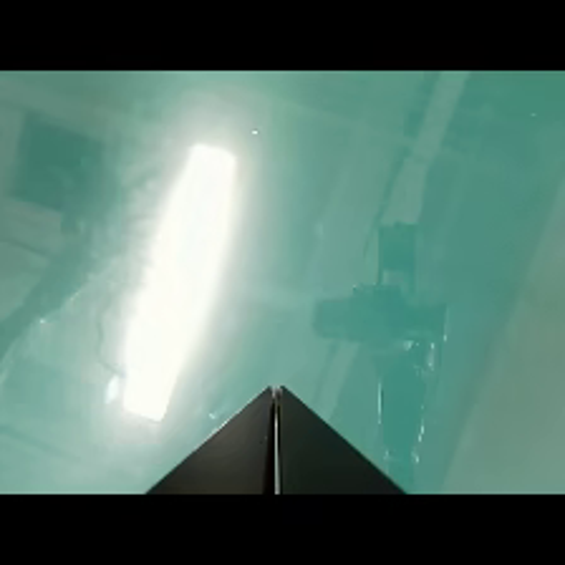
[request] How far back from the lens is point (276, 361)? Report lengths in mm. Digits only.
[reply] 348
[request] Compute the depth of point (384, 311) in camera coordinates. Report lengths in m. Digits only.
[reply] 0.334
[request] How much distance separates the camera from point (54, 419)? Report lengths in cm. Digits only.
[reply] 37.7
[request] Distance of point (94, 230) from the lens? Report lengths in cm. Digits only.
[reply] 35.7
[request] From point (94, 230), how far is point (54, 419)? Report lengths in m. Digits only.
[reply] 0.126
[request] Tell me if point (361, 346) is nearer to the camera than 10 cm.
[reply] no
